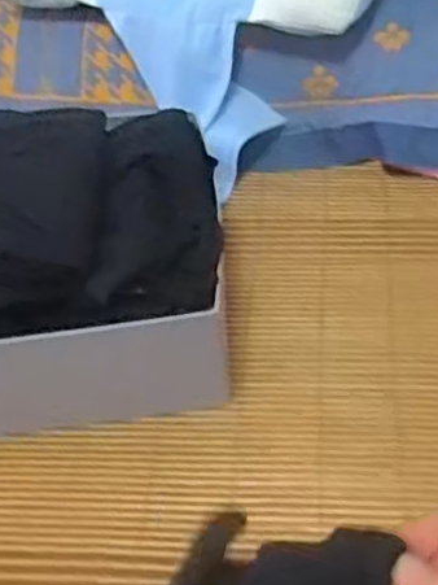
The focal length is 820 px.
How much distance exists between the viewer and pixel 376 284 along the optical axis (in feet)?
2.293

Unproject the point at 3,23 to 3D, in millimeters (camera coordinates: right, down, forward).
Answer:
(-223, -279, 864)

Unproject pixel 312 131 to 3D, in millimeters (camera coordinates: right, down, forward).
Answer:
(92, -157, 791)

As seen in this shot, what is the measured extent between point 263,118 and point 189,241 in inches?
10.28

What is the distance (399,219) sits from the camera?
740mm

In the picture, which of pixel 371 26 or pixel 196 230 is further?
pixel 371 26

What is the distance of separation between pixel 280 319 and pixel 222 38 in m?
0.278

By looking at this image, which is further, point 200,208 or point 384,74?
point 384,74

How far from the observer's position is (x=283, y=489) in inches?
23.26

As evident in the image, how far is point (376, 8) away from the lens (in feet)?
2.592

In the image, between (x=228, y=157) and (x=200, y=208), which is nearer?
(x=200, y=208)

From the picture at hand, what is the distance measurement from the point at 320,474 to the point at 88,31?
506mm

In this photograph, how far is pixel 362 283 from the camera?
2.295 feet

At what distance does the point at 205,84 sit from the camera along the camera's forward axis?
777 millimetres

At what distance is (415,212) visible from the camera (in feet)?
2.439

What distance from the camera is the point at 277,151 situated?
795 millimetres

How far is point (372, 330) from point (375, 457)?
0.117m

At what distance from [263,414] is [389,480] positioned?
0.347ft

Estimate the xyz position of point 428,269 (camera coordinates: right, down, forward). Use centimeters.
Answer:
(18.1, -2.0, 69.9)

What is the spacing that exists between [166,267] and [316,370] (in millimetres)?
161

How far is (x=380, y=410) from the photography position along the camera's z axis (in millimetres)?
619
